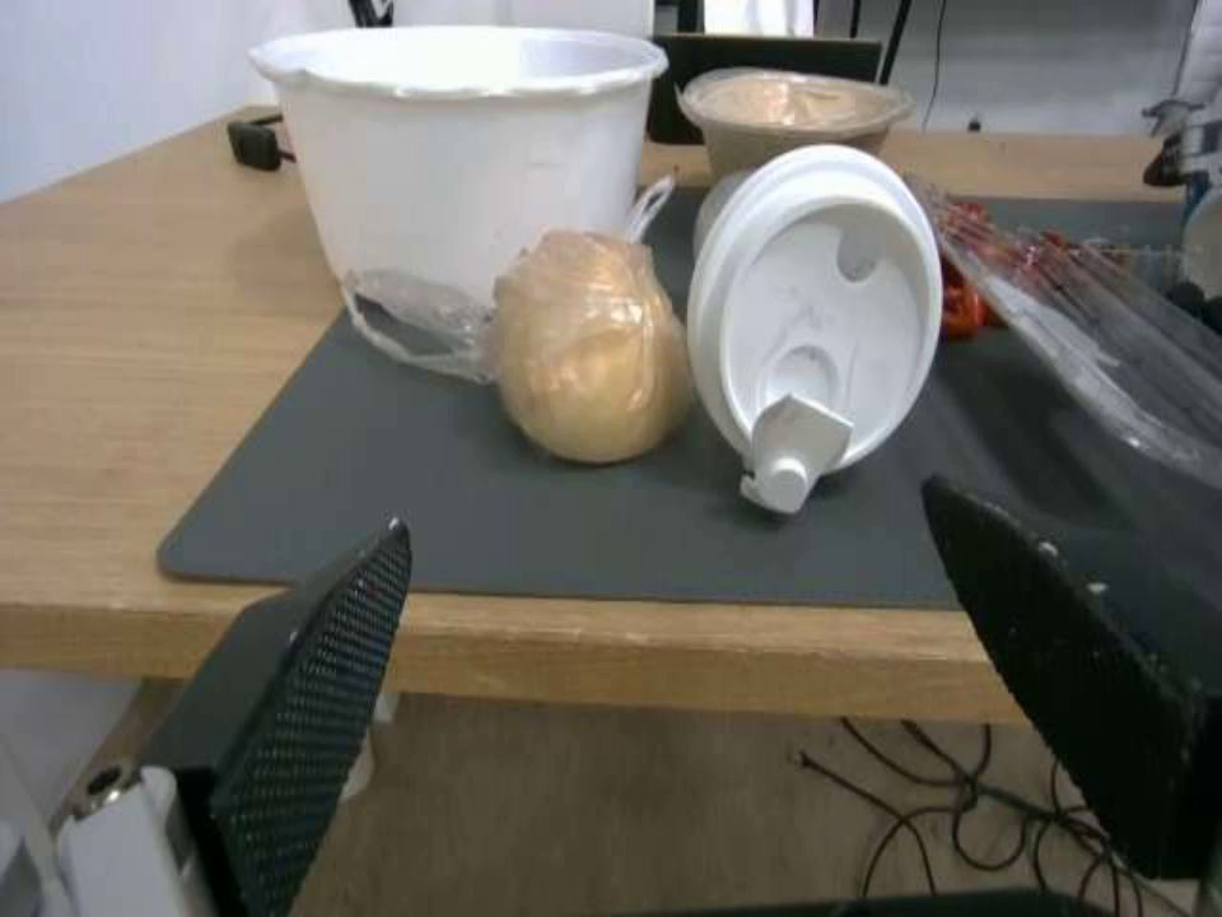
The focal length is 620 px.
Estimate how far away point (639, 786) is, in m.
1.07
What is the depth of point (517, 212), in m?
0.31
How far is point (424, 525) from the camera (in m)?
0.22
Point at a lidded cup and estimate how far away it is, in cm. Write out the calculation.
Location: (816, 320)
Edges: (686, 330), (940, 330)
Size in the image = 940 - 686 = 254 px
Actual size ≈ 8.6 cm
Depth = focal length · actual size / size in the image = 620 · 8.6 / 254 = 21.0 cm
